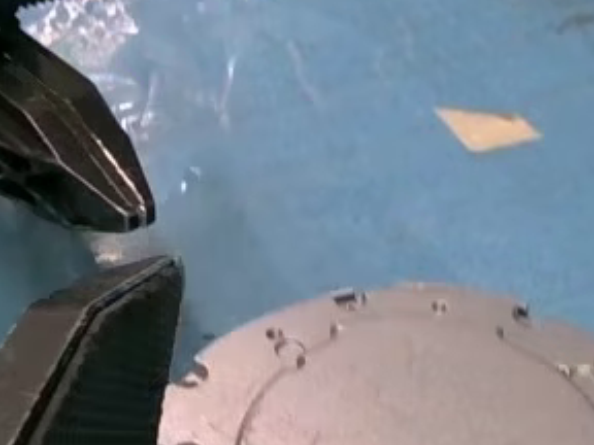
- Check: the point at (238,79) nearer than 0.5 meters to camera?
- yes
- between the point at (483,11) and the point at (510,262) which is further from camera
Reply in plain English.
- Checking the point at (483,11) against the point at (510,262), the farther from the camera turns out to be the point at (483,11).
- From the camera, how far is the point at (77,351)? No need to be exact. Reply in plain English.
- The camera's distance to the point at (77,351) comes out to 0.08 meters.
- What's the depth to the point at (291,157)? No need to be exact. Reply in plain English.
- The point at (291,157) sits 0.26 meters from the camera.
- For this image, is the camera closer to the point at (339,310) or not, when compared with the point at (388,169)?
- yes
- How long would a straight line from the point at (77,351) to the point at (388,169) be? No need to be exact. Reply in plain English.
- A string stretched from the point at (77,351) to the point at (388,169) would measure 0.18 meters.
- Say how far the point at (510,262) is from the point at (483,11). No need to be exact. Reply in plain English.
- The distance from the point at (510,262) to the point at (483,11) is 0.15 meters.
